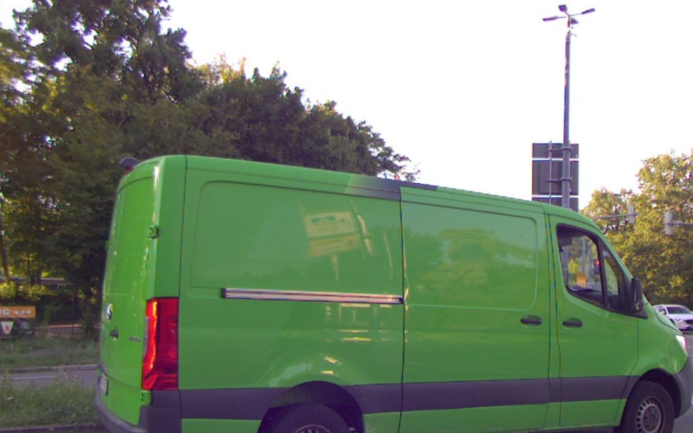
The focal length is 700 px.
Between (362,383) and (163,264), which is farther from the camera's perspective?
(362,383)

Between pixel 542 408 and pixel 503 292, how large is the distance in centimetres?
108

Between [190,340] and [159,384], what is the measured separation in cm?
33

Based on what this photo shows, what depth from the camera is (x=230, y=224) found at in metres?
4.76

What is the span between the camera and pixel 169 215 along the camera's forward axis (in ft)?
15.1

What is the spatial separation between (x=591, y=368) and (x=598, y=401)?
1.08ft

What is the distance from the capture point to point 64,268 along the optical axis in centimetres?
2428

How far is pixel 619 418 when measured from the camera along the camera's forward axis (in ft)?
21.5

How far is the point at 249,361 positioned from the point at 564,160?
29.8 m

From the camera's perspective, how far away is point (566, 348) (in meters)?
6.06

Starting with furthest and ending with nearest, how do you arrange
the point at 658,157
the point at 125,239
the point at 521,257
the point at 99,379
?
1. the point at 658,157
2. the point at 521,257
3. the point at 99,379
4. the point at 125,239

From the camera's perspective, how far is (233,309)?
467cm

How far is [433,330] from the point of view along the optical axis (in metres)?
5.34

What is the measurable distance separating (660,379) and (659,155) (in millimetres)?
77383

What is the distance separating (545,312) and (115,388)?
356 cm

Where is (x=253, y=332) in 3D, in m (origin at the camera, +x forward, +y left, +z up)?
(4.70, 0.63, -0.75)

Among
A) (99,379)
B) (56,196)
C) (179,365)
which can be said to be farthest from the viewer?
(56,196)

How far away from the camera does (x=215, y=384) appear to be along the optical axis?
4.59m

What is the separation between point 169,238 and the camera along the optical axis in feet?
15.0

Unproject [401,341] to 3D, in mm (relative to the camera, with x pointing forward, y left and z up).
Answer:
(5238, -414, -916)

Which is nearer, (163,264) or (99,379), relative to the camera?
(163,264)

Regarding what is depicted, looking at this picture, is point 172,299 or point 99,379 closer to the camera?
point 172,299

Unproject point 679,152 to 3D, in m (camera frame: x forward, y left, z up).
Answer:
(76.26, -36.70, 6.79)
